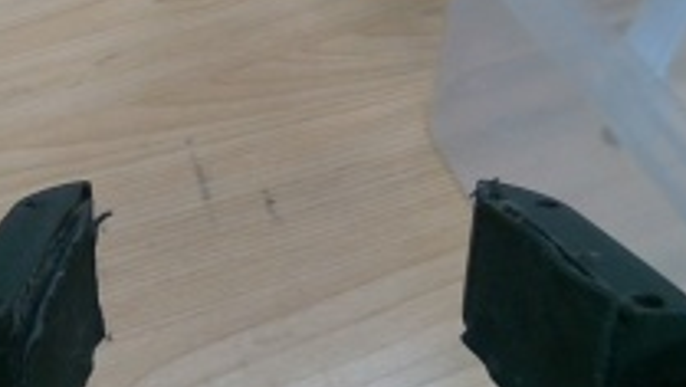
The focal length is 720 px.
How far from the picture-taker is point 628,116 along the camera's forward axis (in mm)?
161

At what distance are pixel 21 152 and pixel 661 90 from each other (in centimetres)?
21.6

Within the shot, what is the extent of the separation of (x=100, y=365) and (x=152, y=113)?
10.4 cm

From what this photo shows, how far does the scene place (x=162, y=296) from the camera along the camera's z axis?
235 millimetres

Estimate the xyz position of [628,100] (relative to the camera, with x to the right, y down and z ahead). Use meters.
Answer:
(0.058, -0.019, 0.161)

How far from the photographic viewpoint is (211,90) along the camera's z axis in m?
0.283

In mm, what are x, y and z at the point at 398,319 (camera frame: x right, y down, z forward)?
(17, 41, 236)

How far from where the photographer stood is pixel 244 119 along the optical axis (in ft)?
0.905

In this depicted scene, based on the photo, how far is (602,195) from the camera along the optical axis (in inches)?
7.48

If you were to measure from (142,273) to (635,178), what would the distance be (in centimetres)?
15.2

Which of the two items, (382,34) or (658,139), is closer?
(658,139)

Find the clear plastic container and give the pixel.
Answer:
(631,47)

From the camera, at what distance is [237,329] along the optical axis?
0.231 metres

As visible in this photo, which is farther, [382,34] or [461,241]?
[382,34]

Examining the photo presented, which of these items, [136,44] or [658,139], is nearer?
[658,139]

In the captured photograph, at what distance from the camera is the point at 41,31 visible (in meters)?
0.297

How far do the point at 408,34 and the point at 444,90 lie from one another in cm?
6.0

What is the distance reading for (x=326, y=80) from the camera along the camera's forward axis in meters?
0.288
